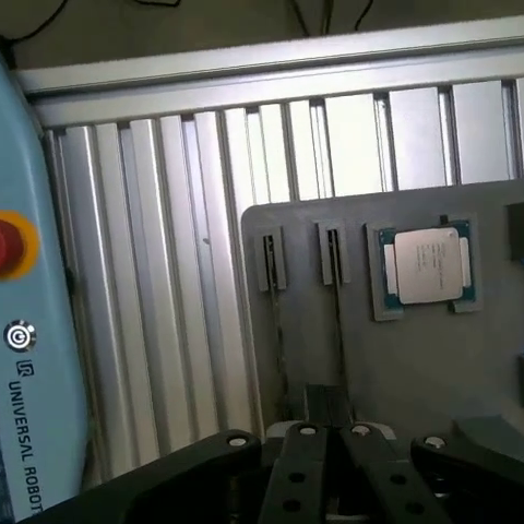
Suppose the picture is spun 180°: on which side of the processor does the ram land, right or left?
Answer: right
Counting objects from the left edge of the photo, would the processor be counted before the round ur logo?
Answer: no
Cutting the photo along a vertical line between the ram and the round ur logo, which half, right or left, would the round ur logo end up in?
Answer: left
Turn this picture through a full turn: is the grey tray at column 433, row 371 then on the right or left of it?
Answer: right
